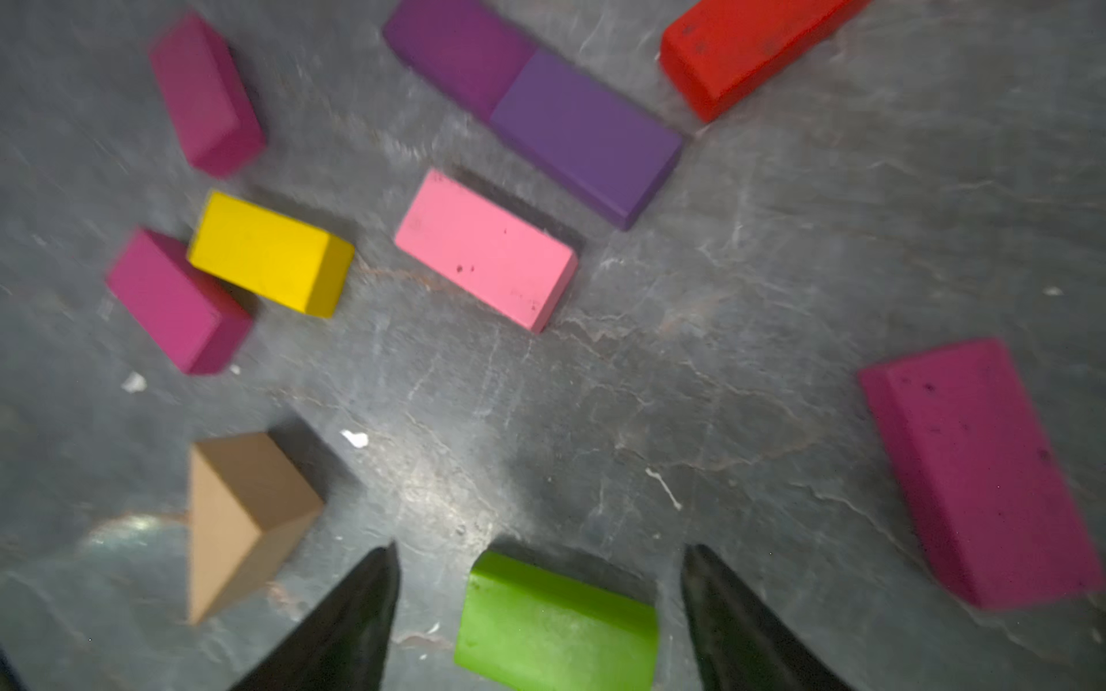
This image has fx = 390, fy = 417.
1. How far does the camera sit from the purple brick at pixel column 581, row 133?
12.8 centimetres
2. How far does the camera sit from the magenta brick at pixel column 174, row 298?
15.8 centimetres
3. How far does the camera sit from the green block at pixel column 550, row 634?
11.9 centimetres
